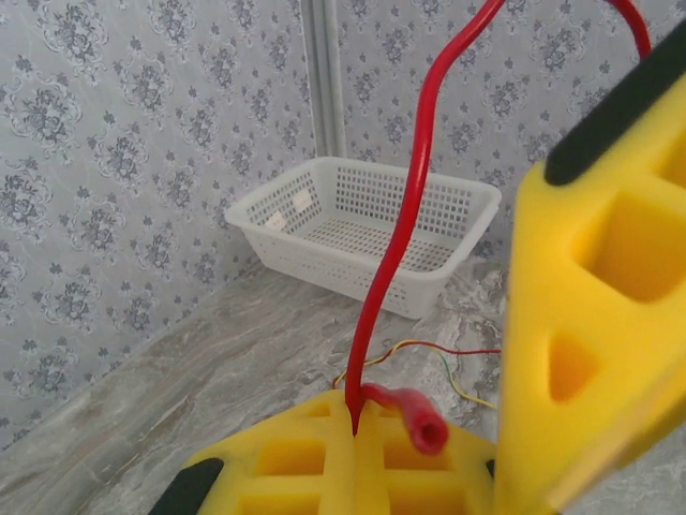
> how far is the spot at pixel (351, 48) from the spot at pixel (1, 141) in real life
(A) 127.9 centimetres
(B) 49.8 centimetres
(C) 205.0 centimetres
(D) 79.8 centimetres
(B) 49.8 centimetres
> Could you check which is nearer to the camera, the spot at pixel (492, 262) or the spot at pixel (184, 104)?
(A) the spot at pixel (184, 104)
(B) the spot at pixel (492, 262)
(A) the spot at pixel (184, 104)
> Where along the depth axis is the spot at pixel (11, 176), counting from the camera?
(A) 273.5 centimetres
(B) 39.7 centimetres
(C) 75.5 centimetres
(D) 143.7 centimetres
(B) 39.7 centimetres
> Of the two, the spot at pixel (265, 202) and the spot at pixel (1, 141), which is closest to the camera?
(A) the spot at pixel (265, 202)
(B) the spot at pixel (1, 141)
(B) the spot at pixel (1, 141)
> What's the depth of the spot at pixel (129, 212) in this frame?
(A) 32.4 centimetres
(B) 79.1 centimetres
(C) 50.6 centimetres
(D) 123.5 centimetres
(C) 50.6 centimetres
> What's the 3D distance the spot at pixel (129, 212) to the spot at pixel (11, 176)?
(A) 38.9 centimetres
(B) 68.5 centimetres
(C) 12.5 centimetres
(D) 22.1 centimetres
(C) 12.5 centimetres
> The spot at pixel (351, 48): more than 90 centimetres from the lens or not?
(A) No
(B) Yes
(A) No
